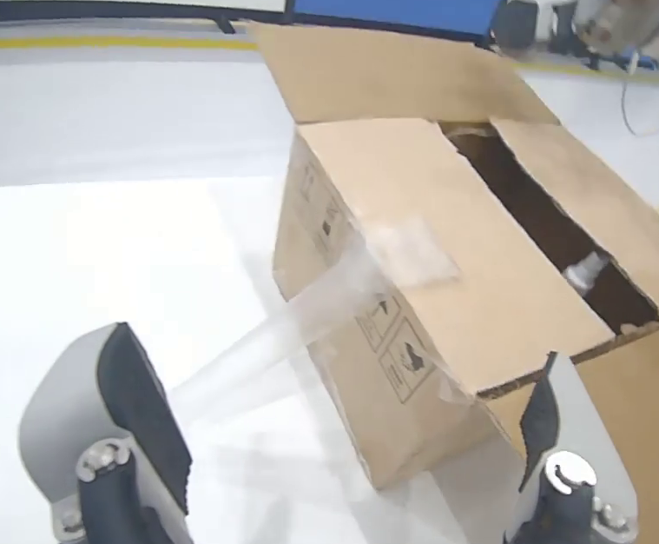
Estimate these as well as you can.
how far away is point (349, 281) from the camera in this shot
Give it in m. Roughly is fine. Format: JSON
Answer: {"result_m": 0.24}
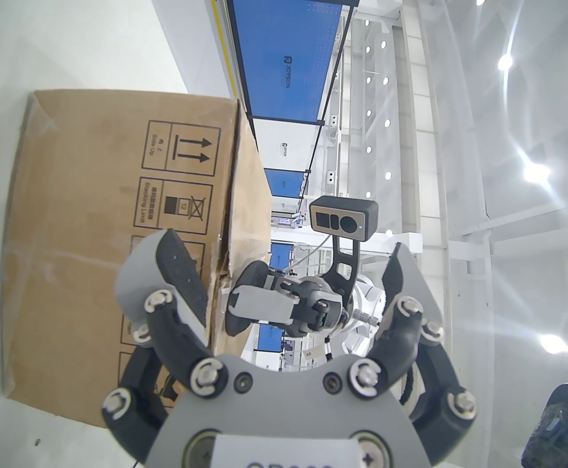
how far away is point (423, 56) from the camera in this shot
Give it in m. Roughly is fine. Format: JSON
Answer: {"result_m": 5.48}
